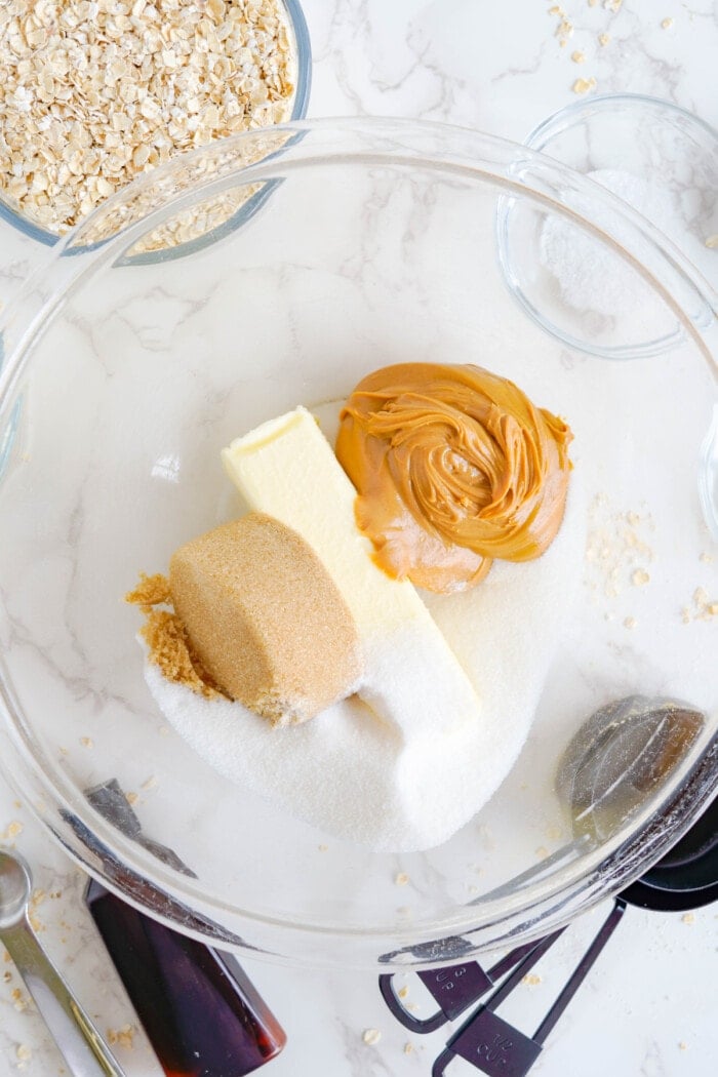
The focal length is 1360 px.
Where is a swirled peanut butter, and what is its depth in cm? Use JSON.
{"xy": [452, 471], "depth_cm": 44.4}
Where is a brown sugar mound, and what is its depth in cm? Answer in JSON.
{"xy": [265, 619], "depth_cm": 43.5}
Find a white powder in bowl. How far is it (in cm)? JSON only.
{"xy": [368, 753], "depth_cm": 44.6}
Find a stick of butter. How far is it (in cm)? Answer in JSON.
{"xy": [367, 591], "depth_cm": 44.3}
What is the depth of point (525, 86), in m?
0.475
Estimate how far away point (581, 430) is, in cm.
47.2
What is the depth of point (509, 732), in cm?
45.8
